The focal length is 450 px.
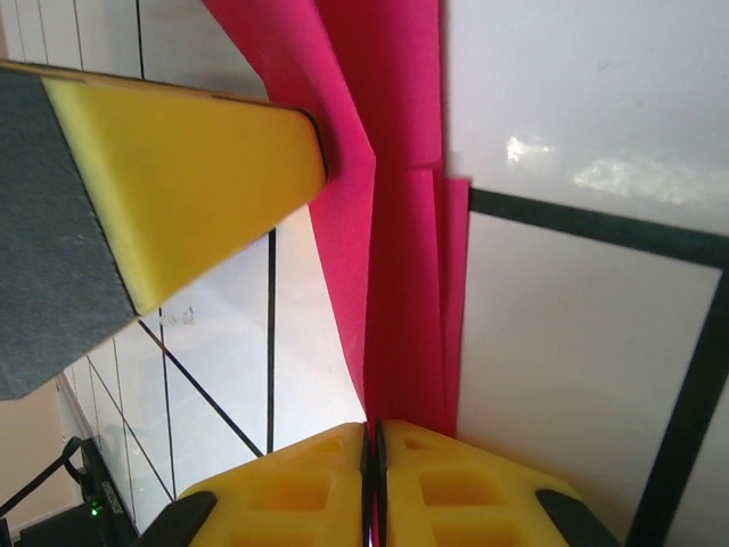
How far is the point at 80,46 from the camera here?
0.241 meters

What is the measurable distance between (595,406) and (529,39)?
5.4 centimetres

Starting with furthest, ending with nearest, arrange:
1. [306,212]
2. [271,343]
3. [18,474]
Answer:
[18,474] > [271,343] > [306,212]

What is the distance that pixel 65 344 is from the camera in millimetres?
73

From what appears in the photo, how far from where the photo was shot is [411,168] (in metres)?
0.079

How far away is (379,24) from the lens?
7.6 cm

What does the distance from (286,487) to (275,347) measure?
65mm

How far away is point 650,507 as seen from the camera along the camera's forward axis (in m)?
0.062

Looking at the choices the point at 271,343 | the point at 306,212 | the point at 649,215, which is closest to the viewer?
the point at 649,215

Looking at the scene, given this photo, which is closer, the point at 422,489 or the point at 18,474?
the point at 422,489

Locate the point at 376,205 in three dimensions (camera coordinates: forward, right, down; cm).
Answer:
(8.5, 0.2, -1.4)

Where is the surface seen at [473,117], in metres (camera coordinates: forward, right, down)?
(0.072, 0.018, -0.026)

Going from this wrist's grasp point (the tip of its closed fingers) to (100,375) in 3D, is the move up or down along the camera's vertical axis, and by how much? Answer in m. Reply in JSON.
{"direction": "down", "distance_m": 0.044}

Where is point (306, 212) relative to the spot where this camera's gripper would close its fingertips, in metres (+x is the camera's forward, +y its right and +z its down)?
(0.017, -0.016, -0.051)

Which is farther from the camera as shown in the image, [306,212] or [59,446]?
[59,446]

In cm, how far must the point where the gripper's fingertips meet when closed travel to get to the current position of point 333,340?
2.8

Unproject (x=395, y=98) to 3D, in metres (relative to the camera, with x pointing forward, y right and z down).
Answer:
(0.078, 0.006, -0.031)

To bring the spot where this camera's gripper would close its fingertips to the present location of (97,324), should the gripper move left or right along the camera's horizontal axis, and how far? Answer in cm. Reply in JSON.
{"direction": "left", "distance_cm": 4.5}

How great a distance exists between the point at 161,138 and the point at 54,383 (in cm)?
68.6

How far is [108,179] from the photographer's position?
0.062 m

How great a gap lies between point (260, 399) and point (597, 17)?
13.3 cm

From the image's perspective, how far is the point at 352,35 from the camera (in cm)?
8.0

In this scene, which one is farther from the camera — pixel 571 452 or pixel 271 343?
pixel 271 343

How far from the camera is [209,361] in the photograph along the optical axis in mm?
176

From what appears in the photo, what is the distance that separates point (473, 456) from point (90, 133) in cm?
7.4

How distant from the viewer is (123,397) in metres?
0.308
